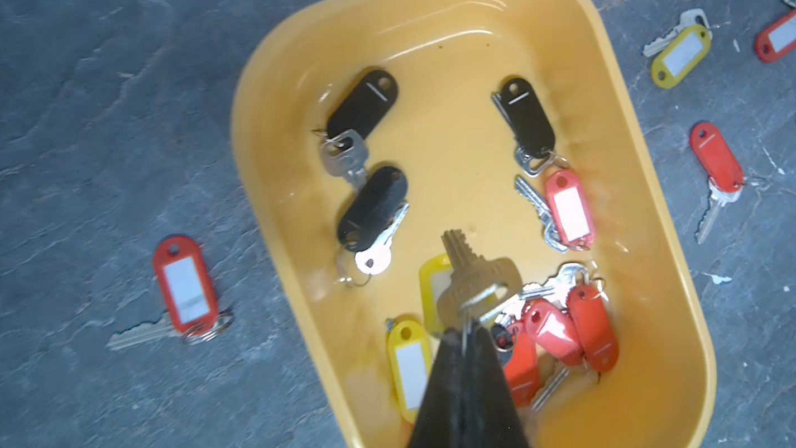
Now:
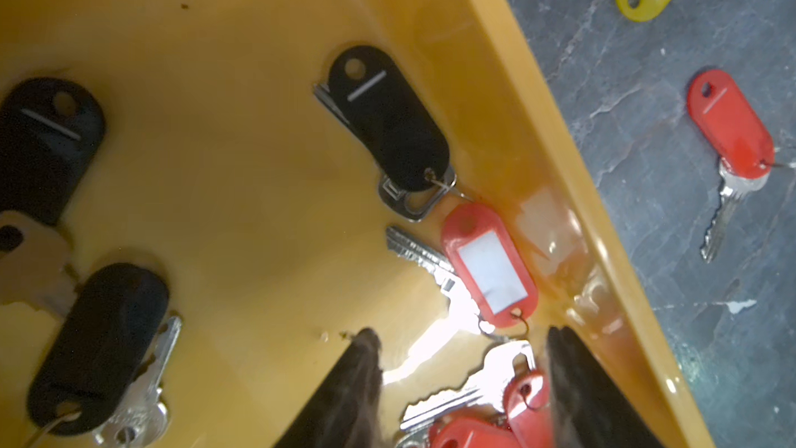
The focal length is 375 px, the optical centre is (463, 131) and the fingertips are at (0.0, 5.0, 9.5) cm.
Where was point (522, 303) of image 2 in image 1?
[586, 237]
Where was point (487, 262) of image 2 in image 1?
[568, 207]
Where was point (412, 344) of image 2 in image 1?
[519, 249]
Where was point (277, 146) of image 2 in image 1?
[469, 122]
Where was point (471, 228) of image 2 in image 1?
[563, 185]
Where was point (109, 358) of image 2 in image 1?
[375, 215]
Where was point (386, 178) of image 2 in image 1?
[519, 149]
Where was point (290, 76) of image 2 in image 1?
[481, 87]
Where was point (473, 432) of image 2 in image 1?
[549, 311]
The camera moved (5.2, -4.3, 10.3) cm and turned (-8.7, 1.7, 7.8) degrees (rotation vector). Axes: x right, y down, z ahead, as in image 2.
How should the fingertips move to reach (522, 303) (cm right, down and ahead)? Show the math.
Match in image 1: (586, 237)
Lens distortion: small
Without the rotation = (586, 237) rotated by (8.7, -1.7, -7.8) degrees = (580, 161)
Shift in y = 161 - 303 = -142 px
Pixels from centre = 161 - 131 = 30 px
Depth = (focal length * move down - pixels from centre * move ahead) / shift = (375 * (-4.3) - 30 * 10.3) / (-142) = (-1612.5 - 309) / (-142) = -1921.5 / (-142) = 13.5 cm
Right of the camera ~ 2.1 cm
Down from the camera ~ 5.8 cm
Offset = (right, down, depth) - fingertips = (2.1, 5.8, 13.5) - (0.0, 5.0, 9.5) = (2.1, 0.8, 4.0) cm
Between the fingers? no
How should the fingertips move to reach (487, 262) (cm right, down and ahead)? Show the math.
Match in image 1: (568, 207)
Lens distortion: small
Without the rotation = (568, 207) rotated by (8.7, -1.7, -7.8) degrees = (560, 135)
Shift in y = 135 - 262 = -127 px
Pixels from centre = 135 - 131 = 4 px
Depth = (focal length * move down - pixels from centre * move ahead) / shift = (375 * (-4.3) - 4 * 10.3) / (-127) = (-1612.5 - 41.2) / (-127) = -1653.7 / (-127) = 13.0 cm
Right of the camera ~ 0.8 cm
Down from the camera ~ 4.2 cm
Offset = (right, down, depth) - fingertips = (0.8, 4.2, 13.0) - (0.0, 5.0, 9.5) = (0.8, -0.8, 3.5) cm
Between the fingers? no
